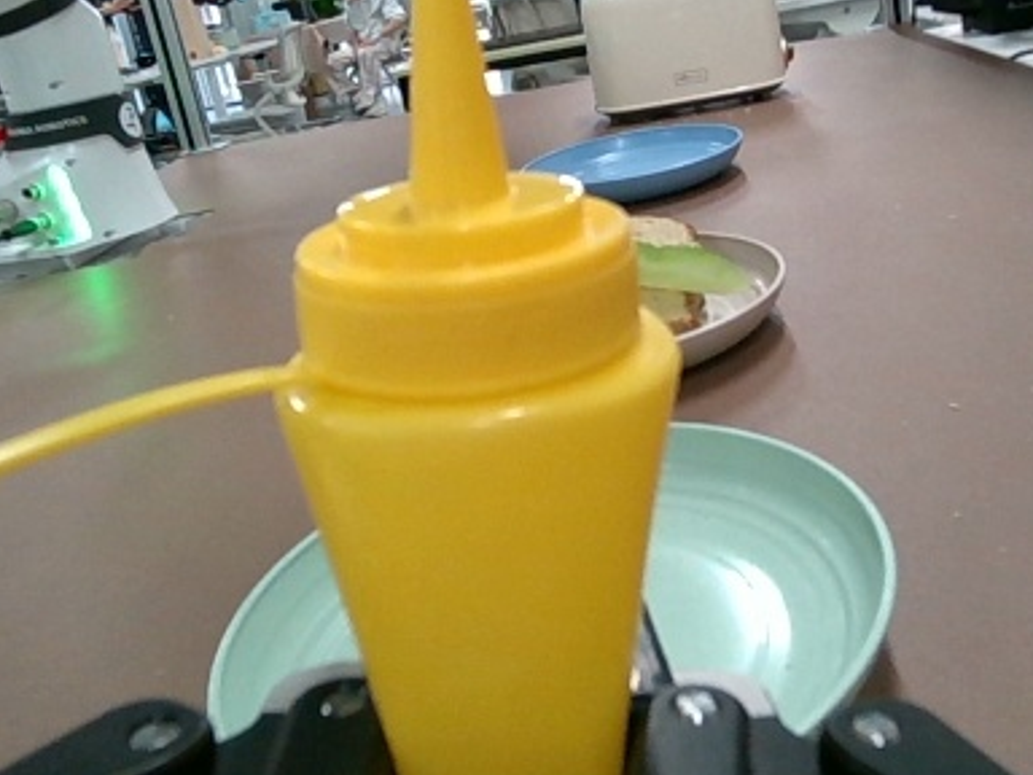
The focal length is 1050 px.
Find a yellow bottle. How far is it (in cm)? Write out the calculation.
Position in the image: (474, 407)
Endpoints: (281, 392), (662, 442)
Span in pixels = sqrt((662 - 281)^2 + (442 - 392)^2) = 384 px
Actual span ≈ 3.6 cm
Distance = focal length * actual span / span in pixels = 1050 * 3.6 / 384 = 9.8 cm
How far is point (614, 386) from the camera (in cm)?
9.4
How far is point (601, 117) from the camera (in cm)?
129.6
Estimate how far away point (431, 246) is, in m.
0.09
